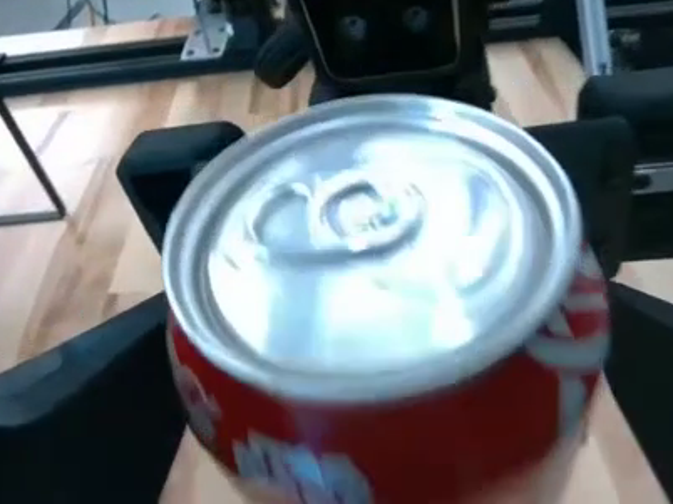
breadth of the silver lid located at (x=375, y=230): 0.05 metres
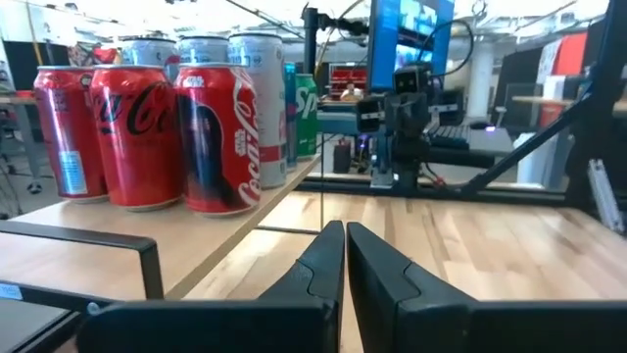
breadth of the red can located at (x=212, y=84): 0.06 metres
